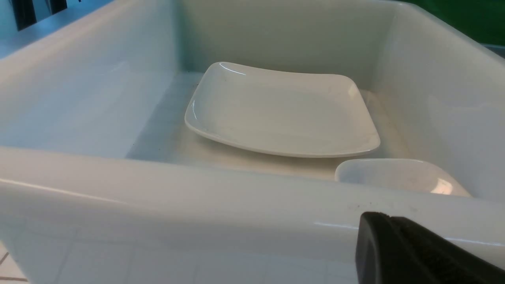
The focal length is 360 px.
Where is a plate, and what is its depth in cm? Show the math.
Position in the image: (276, 113)
Edges: (190, 101), (373, 122)
Apparent size = √((373 - 190)² + (122 - 101)²) = 184 px
Real size ≈ 23.0 cm
Distance from the camera = focal length · real size / apparent size = 360 · 23.0 / 184 = 45.0 cm
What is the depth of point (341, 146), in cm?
41.7
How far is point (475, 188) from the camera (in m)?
0.312
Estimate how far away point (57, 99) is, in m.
0.260
